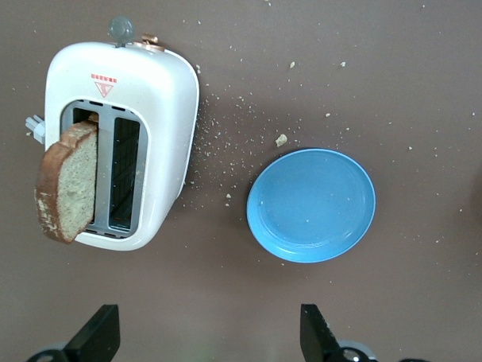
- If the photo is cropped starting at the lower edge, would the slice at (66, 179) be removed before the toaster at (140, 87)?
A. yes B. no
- A
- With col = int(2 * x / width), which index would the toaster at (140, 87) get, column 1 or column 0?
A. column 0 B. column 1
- A
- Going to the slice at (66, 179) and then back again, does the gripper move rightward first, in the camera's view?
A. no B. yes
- A
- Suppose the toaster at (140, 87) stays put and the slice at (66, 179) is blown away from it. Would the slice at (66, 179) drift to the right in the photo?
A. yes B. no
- B
